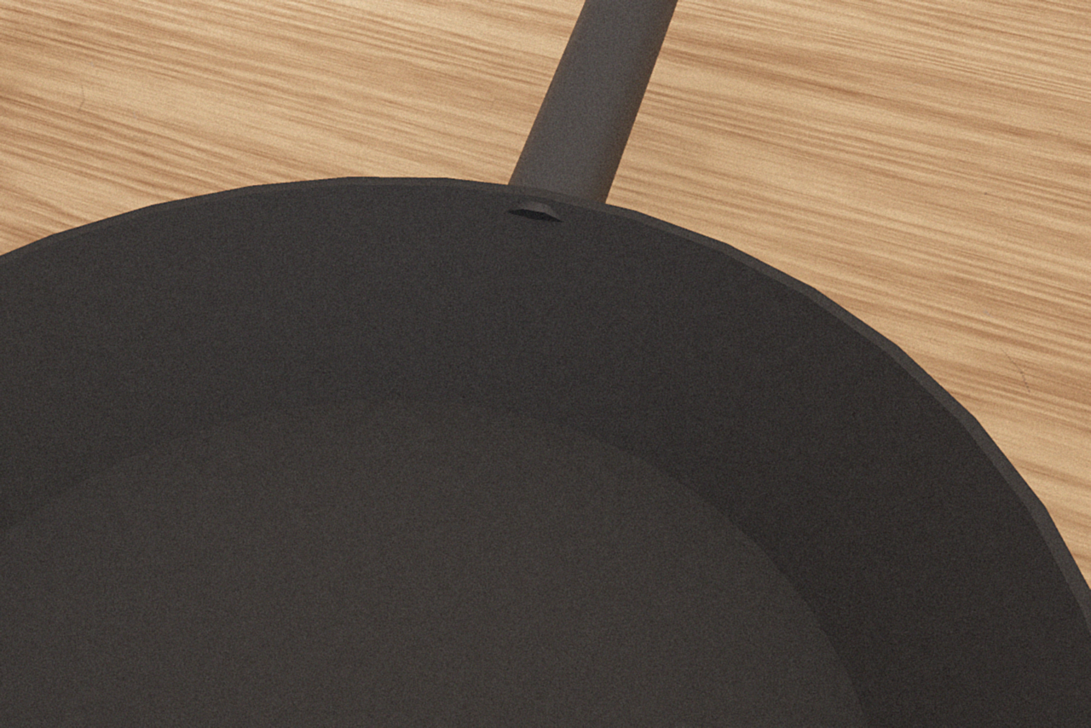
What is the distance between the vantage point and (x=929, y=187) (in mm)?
346

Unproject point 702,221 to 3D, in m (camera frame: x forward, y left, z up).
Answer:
(0.337, -0.041, 0.037)

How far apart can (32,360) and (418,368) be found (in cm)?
7.9

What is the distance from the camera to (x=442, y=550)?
0.26 meters

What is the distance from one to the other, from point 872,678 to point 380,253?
13.3 cm

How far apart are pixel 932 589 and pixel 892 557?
0.034ft

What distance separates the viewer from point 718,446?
0.26 metres

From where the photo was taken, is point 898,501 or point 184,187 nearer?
point 898,501

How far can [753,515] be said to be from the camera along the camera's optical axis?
0.839 feet

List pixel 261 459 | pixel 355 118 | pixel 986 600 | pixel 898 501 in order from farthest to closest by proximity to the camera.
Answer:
pixel 355 118
pixel 261 459
pixel 898 501
pixel 986 600

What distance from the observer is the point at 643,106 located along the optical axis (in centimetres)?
37.7

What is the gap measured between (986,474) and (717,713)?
0.06 m

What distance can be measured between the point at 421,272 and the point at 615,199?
8.4 centimetres

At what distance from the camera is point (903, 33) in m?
0.41

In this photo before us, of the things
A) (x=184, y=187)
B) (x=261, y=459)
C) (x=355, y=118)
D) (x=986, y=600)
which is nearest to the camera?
(x=986, y=600)

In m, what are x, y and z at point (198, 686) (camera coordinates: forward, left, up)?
(0.233, 0.063, -0.059)

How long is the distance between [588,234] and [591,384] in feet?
0.11

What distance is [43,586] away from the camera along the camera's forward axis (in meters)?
0.25

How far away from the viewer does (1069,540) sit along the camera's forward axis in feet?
0.85

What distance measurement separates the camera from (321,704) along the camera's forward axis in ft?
0.76

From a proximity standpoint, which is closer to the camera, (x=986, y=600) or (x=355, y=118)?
(x=986, y=600)

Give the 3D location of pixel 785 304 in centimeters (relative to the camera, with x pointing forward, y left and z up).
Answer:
(24.9, -4.7, 1.2)

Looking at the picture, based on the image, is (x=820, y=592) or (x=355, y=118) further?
(x=355, y=118)
